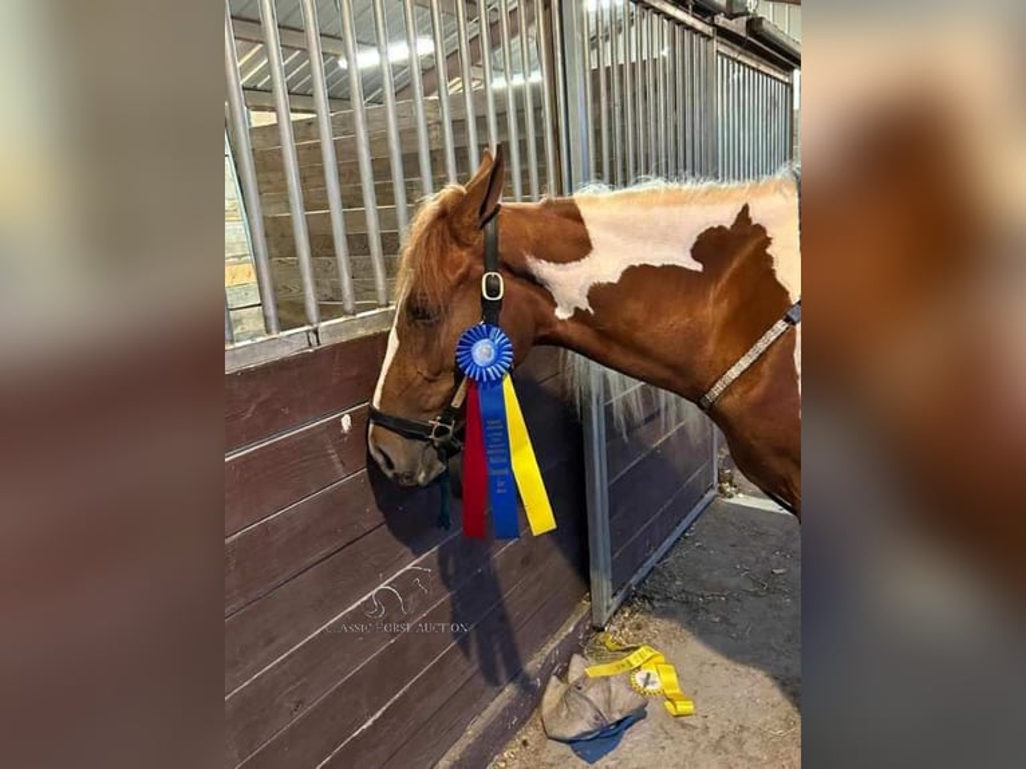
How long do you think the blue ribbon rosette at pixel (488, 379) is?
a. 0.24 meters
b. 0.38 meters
b
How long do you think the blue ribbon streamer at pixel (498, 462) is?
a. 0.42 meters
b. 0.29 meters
b
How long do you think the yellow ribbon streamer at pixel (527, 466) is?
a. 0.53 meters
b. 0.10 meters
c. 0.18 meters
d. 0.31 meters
d
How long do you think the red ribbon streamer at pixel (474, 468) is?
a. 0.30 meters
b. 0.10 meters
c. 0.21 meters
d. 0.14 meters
a
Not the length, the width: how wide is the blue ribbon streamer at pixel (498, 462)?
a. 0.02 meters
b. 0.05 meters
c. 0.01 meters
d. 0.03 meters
b
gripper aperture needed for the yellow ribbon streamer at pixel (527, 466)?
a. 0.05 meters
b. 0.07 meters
a
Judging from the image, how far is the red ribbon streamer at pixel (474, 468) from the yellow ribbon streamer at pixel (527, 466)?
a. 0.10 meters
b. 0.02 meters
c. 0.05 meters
a
